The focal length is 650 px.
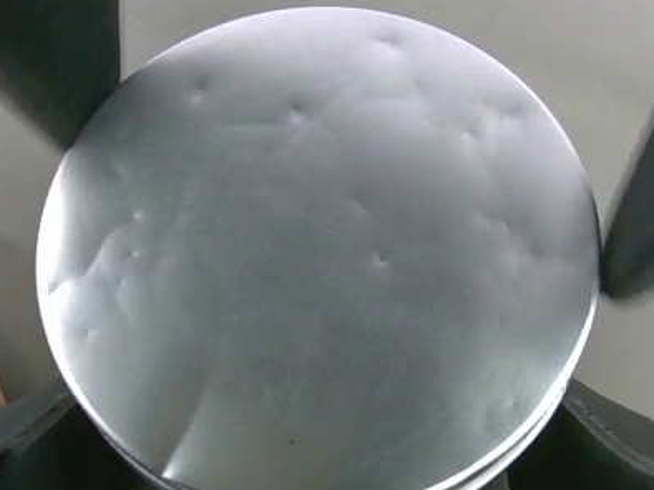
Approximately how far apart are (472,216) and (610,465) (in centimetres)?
3.8

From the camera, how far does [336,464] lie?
7.7 centimetres

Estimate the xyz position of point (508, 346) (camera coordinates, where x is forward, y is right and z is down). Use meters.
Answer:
(0.082, 0.023, 0.013)

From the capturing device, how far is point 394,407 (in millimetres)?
79

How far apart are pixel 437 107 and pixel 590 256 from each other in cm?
3.0

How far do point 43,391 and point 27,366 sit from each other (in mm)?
45

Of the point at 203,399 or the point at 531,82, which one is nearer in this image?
the point at 203,399

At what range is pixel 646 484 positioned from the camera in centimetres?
7.6

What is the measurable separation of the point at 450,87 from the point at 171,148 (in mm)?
42

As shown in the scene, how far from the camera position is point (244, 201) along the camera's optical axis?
90 millimetres

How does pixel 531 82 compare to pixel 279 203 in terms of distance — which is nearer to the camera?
pixel 279 203

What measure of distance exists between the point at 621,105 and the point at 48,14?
0.501 ft

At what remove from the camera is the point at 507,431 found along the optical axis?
7.8 cm

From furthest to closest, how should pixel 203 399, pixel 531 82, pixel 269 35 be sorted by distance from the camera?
1. pixel 531 82
2. pixel 269 35
3. pixel 203 399

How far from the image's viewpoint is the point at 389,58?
0.099m

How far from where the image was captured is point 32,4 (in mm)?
86

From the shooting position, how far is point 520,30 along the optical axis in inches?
7.66

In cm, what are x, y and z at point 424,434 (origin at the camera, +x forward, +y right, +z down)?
(7.8, 1.2, 2.3)

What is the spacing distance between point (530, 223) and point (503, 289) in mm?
11

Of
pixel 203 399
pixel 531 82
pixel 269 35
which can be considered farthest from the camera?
pixel 531 82

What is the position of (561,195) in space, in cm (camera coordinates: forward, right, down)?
(9.0, 3.2, -0.7)

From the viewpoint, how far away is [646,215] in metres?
0.078

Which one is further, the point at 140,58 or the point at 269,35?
the point at 140,58
